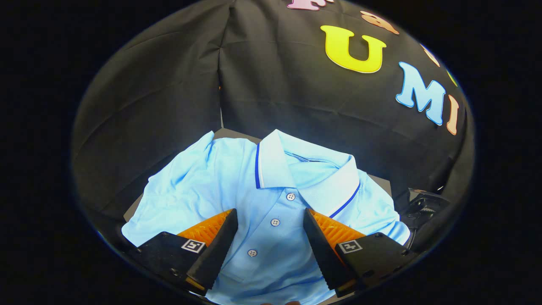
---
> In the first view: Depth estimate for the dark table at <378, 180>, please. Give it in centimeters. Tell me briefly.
Roughly 20.9cm from the viewpoint.
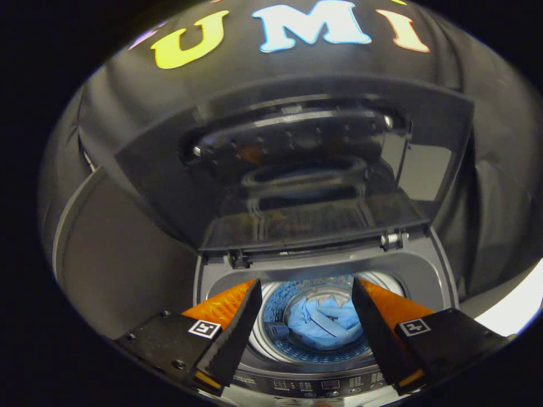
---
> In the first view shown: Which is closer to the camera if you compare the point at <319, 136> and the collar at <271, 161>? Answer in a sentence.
The collar at <271, 161> is in front.
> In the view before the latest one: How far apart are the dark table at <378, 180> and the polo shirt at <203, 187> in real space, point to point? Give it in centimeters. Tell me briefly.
29.6cm
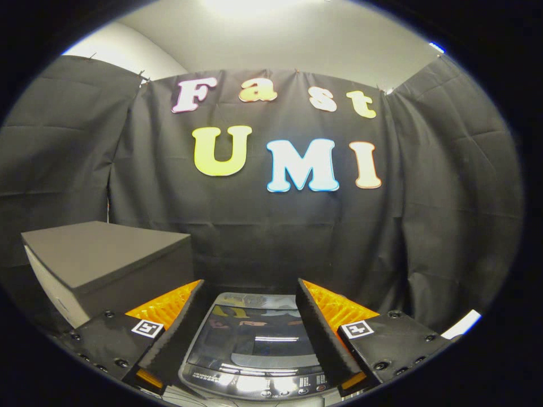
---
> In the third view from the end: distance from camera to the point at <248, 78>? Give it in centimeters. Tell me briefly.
Around 53.4cm.
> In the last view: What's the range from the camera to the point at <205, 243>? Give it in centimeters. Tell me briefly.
Maybe 71.3cm.
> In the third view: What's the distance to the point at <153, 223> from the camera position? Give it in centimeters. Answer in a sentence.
It's about 67.6cm away.
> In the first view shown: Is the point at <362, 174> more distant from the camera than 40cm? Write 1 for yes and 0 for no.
0
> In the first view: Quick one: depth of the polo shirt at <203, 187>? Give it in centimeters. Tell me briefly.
Looks like 16.0cm.
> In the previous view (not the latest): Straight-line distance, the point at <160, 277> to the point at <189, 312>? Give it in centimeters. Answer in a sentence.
That's roughly 21.0cm.
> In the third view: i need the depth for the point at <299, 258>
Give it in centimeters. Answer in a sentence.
Its depth is about 71.2cm.
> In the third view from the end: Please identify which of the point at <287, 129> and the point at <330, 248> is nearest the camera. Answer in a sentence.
It's the point at <330, 248>.
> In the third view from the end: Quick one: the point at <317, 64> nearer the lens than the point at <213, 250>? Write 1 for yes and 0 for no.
0
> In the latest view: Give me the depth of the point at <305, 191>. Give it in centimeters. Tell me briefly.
Roughly 72.6cm from the viewpoint.
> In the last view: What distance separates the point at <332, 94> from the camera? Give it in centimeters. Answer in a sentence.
The depth is 77.8cm.
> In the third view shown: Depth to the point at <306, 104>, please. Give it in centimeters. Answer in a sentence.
The point at <306, 104> sits about 74.6cm away.
